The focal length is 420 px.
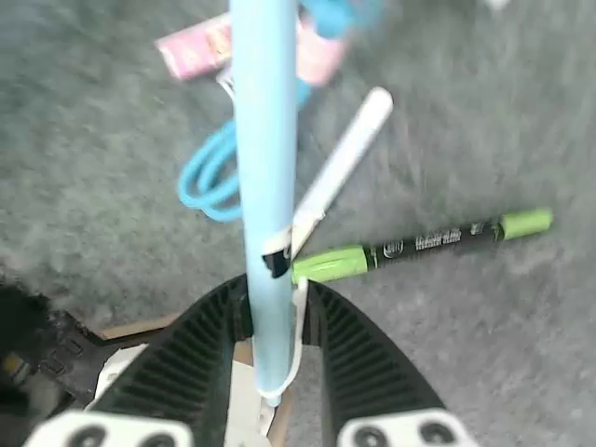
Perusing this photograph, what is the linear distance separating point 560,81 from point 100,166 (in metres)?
0.230

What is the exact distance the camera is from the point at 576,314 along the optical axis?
250 millimetres

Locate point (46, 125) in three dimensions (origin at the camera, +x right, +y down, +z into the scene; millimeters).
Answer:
(-124, -47, 200)

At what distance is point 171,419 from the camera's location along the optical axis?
0.255ft

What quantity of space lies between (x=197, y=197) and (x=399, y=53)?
121 millimetres

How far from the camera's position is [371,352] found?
9.8cm

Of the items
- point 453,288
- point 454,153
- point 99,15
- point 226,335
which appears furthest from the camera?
point 453,288

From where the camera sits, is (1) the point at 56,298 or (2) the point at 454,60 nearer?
(2) the point at 454,60

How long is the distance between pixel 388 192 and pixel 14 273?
20.2 centimetres

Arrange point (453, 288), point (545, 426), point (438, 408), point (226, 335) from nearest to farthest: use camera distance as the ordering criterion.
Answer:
point (438, 408)
point (226, 335)
point (453, 288)
point (545, 426)

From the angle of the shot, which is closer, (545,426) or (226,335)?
(226,335)

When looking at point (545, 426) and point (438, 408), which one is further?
point (545, 426)

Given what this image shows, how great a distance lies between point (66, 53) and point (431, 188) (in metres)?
0.186

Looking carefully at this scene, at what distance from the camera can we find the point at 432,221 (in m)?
0.226

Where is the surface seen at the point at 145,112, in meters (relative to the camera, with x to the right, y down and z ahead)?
(-0.077, -0.053, 0.201)

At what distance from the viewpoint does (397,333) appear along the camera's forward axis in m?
0.247

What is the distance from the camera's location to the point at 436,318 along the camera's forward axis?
0.246 meters

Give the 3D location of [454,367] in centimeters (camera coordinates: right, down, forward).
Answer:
(9.0, 8.8, 25.8)

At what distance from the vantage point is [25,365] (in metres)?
0.215

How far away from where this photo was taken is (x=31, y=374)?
0.220 metres

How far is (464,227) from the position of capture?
0.227 metres

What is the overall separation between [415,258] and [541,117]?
0.310 feet

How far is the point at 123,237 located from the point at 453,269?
18.0 cm
